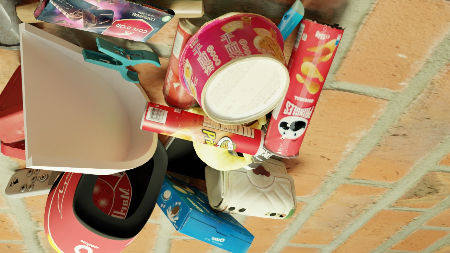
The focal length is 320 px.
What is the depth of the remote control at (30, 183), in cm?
75.6
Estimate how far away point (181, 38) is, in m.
0.510
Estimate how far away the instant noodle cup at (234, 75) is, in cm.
49.8
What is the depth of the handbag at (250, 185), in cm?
75.0
